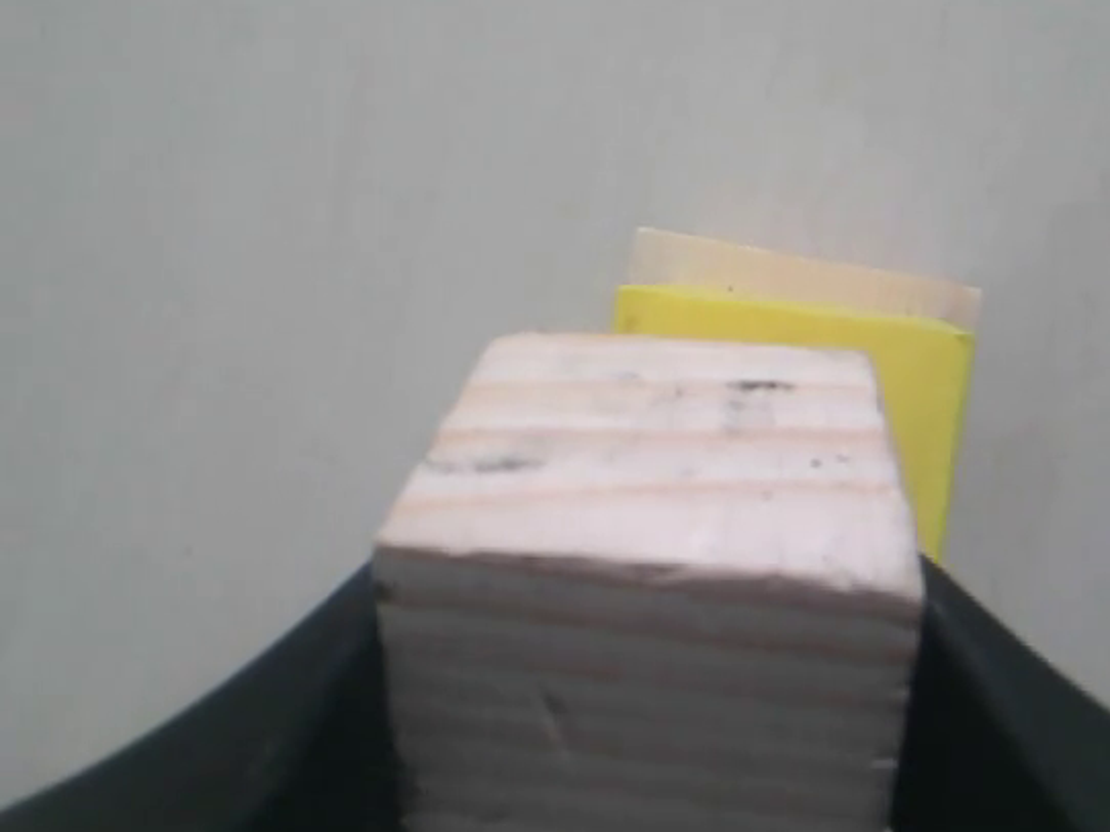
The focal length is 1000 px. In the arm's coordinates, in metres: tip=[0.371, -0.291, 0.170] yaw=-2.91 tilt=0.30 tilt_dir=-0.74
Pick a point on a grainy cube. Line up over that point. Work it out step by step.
Grainy cube: pixel (656, 607)
Going straight down, the gripper lands at: (665, 622)
Gap right in the image ≈ 0.005 m
Gap up in the image ≈ 0.015 m
Image right, in the arm's axes = (cos(yaw), sin(yaw)) = (cos(-2.91), sin(-2.91)) = (-0.973, -0.230)
Image up, in the arm's axes = (-sin(yaw), cos(yaw)) = (0.230, -0.973)
Move = gap right · image right + gap up · image up = 0.005 · (-0.973, -0.230) + 0.015 · (0.230, -0.973) = (-0.001, -0.016) m
Target = tip + move = (0.371, -0.291) + (-0.001, -0.016) = (0.370, -0.307) m
Length of the move = √((-0.001)² + (-0.016)²) = 0.016 m
Lined up already (within 0.02 m)? 0.016 < 0.02, so yes
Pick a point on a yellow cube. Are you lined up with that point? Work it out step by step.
Yellow cube: pixel (912, 390)
Going straight down, the gripper lands at: (665, 622)
Gap right in the image ≈ 0.032 m
Gap up in the image ≈ 0.021 m
Image right, in the arm's axes = (cos(yaw), sin(yaw)) = (cos(-2.91), sin(-2.91)) = (-0.973, -0.230)
Image up, in the arm's axes = (-sin(yaw), cos(yaw)) = (0.230, -0.973)
Move = gap right · image right + gap up · image up = 0.032 · (-0.973, -0.230) + 0.021 · (0.230, -0.973) = (-0.026, -0.028) m
Target = tip + move = (0.371, -0.291) + (-0.026, -0.028) = (0.345, -0.319) m
Length of the move = √((-0.026)² + (-0.028)²) = 0.038 m
Lined up (within 0.02 m)? 0.038 ≥ 0.02, so no
